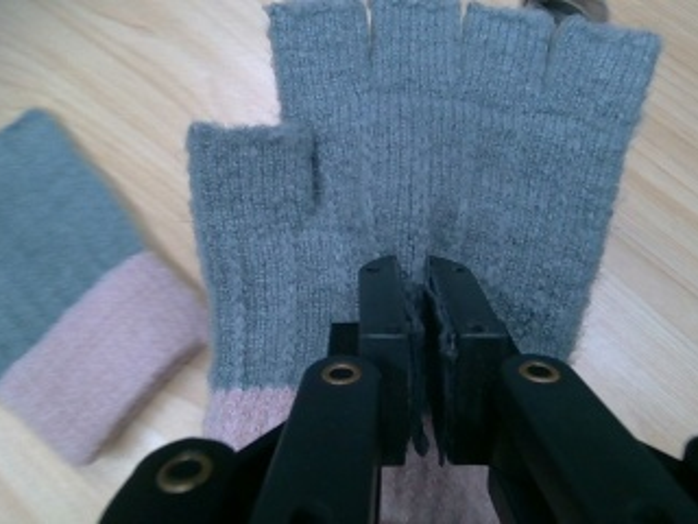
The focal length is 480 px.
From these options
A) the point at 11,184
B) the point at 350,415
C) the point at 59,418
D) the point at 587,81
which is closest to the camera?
the point at 350,415

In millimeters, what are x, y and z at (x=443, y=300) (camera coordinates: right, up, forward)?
(17, -7, 82)

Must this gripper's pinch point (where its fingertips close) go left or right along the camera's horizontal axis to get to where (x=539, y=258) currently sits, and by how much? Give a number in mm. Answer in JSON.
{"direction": "right", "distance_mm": 29}

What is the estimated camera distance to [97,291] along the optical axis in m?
0.21

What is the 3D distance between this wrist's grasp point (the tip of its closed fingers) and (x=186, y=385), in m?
0.14

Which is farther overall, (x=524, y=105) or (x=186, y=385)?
(x=186, y=385)

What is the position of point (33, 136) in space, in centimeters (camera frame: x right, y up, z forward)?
(-15.5, 6.2, 24.0)

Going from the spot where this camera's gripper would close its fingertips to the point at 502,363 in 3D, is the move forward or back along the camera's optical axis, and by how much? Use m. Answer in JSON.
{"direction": "back", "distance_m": 0.043}

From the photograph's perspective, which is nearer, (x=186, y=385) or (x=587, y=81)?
(x=587, y=81)

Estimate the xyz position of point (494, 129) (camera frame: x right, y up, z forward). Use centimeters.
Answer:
(3.3, 3.0, 10.5)

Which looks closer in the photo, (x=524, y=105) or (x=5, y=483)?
(x=524, y=105)

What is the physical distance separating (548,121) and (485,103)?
0.047 ft

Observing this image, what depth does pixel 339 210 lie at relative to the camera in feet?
0.34

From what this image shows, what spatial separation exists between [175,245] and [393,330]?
181 mm

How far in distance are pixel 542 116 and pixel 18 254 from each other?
0.750ft

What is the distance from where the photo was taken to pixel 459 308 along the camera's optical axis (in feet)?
0.26

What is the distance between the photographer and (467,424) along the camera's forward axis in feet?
0.24

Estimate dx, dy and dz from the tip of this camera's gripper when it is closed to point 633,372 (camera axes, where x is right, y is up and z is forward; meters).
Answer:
(0.116, -0.044, 0.098)

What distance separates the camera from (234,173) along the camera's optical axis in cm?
9.8

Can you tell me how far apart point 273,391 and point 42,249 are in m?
0.17

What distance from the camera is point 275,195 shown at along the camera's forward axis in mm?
100

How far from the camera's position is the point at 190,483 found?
5.3 centimetres

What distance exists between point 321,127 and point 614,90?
6.4 centimetres

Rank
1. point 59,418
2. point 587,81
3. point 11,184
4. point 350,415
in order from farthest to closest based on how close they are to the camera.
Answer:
point 11,184 → point 59,418 → point 587,81 → point 350,415

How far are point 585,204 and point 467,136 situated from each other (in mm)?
30

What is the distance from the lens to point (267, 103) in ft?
0.82

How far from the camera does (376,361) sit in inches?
2.89
